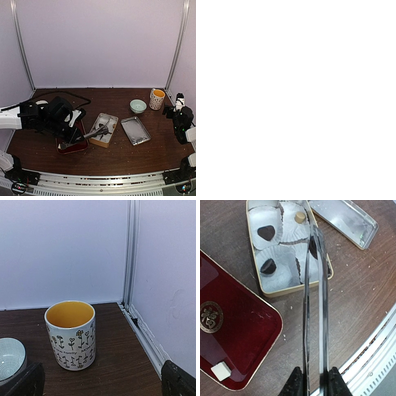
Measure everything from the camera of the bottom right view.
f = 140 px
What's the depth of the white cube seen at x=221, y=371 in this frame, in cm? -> ~18.6 cm.
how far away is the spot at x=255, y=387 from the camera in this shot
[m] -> ~0.209 m.
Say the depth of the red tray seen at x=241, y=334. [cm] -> ~21.7 cm.
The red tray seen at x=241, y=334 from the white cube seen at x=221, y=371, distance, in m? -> ~0.073 m.
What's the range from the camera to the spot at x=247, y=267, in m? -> ~0.236 m.
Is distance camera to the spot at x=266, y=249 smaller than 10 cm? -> No.
